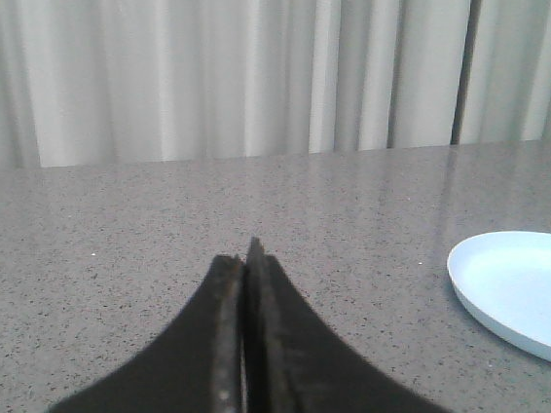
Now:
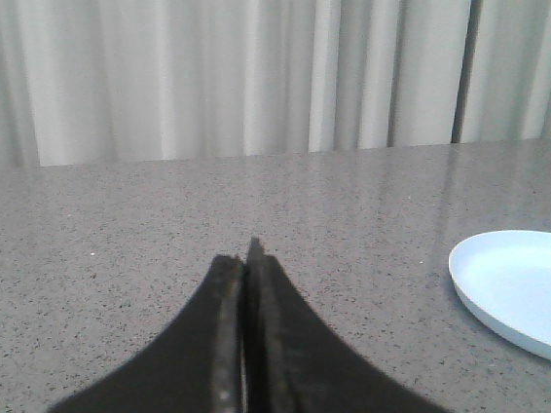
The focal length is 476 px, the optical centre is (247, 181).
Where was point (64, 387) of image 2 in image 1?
[65, 386]
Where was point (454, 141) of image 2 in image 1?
[453, 142]
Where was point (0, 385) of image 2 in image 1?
[1, 385]
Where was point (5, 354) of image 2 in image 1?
[6, 354]
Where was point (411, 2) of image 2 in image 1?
[411, 4]
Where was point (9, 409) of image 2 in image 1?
[10, 409]
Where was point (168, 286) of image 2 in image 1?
[169, 287]
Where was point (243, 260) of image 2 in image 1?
[243, 261]
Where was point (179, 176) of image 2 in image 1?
[179, 177]
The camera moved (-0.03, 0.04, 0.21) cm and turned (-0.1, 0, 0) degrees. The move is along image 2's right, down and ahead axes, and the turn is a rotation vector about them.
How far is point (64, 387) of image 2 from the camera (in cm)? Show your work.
Same point in image 1: (65, 386)
Lens distortion: small
With the camera's turn undone = (65, 386) rotated by (0.1, 0, 0) degrees = (65, 385)
Shift in y = 385 - 387 = -2 px, too small to triangulate
Depth ~ 32.2 cm
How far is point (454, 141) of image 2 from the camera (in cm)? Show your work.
Same point in image 1: (453, 142)
Lens distortion: small
With the camera's turn undone = (453, 142) rotated by (0.1, 0, 0) degrees = (453, 141)
Shift in x = 453 - 454 = -1 px, too small to triangulate
Depth ~ 82.8 cm
